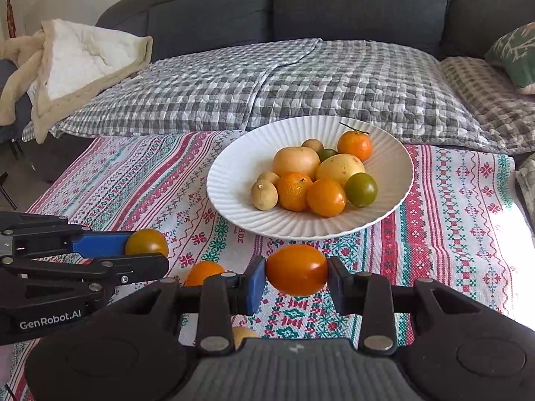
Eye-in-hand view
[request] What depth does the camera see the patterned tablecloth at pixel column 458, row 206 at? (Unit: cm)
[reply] 25.6 cm
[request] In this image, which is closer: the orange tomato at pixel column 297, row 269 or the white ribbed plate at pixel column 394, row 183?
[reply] The orange tomato
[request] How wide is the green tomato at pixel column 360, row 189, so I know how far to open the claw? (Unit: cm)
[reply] 2.9 cm
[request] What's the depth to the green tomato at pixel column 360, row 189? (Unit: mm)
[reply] 234 mm
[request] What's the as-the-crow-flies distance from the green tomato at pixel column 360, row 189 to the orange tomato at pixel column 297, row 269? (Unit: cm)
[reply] 12.7 cm
